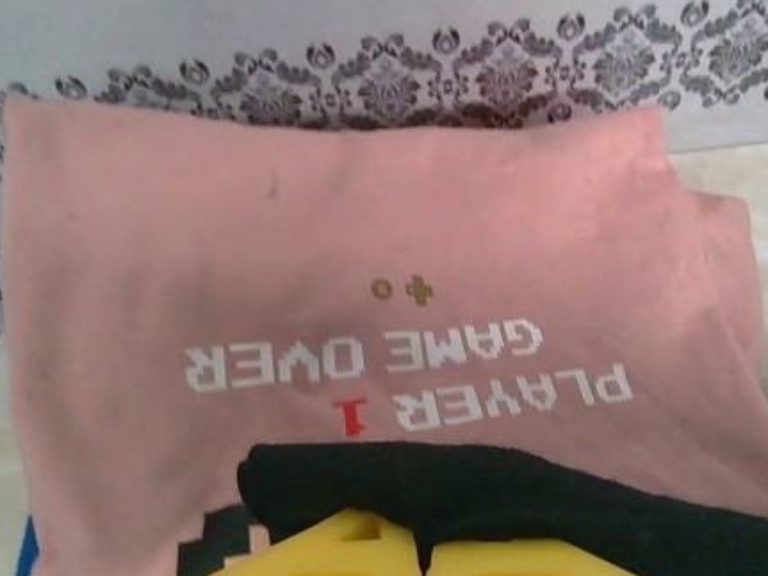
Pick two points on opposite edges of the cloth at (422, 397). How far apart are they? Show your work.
Actual size ≈ 22.6 cm
Endpoints: (12, 401), (760, 394)
Apparent size = sqrt((760 - 12)^2 + (401 - 394)^2) = 748 px
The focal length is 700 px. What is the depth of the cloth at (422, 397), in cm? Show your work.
Depth = focal length * actual size / apparent size = 700 * 22.6 / 748 = 21.1 cm
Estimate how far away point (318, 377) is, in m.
0.211
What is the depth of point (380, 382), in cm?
21.5
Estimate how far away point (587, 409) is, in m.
0.227
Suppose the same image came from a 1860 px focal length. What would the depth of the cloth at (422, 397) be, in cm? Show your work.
Depth = focal length * actual size / apparent size = 1860 * 22.6 / 748 = 56.2 cm
